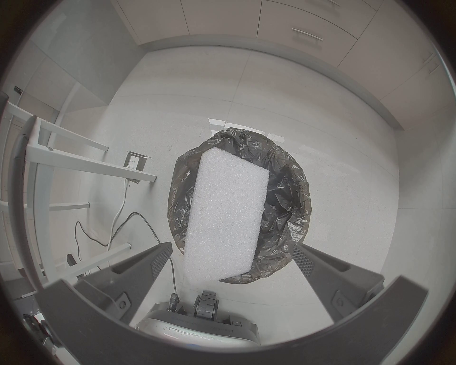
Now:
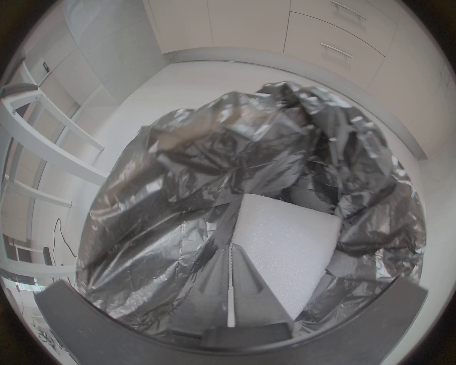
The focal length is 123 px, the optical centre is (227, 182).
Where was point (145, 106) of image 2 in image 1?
[136, 102]
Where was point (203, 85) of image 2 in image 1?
[186, 75]
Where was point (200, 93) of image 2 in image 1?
[185, 84]
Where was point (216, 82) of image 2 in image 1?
[197, 71]
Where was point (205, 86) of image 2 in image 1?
[187, 76]
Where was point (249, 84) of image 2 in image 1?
[226, 70]
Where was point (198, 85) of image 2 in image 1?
[181, 75]
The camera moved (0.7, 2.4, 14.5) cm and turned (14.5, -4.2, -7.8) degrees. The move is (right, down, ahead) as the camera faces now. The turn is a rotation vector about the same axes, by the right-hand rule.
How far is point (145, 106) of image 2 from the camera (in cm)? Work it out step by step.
Same point in image 1: (136, 102)
Lens distortion: too large to triangulate
Estimated depth ≈ 46.2 cm
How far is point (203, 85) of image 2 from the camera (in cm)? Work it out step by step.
Same point in image 1: (186, 75)
Lens distortion: too large to triangulate
Estimated depth ≈ 46.8 cm
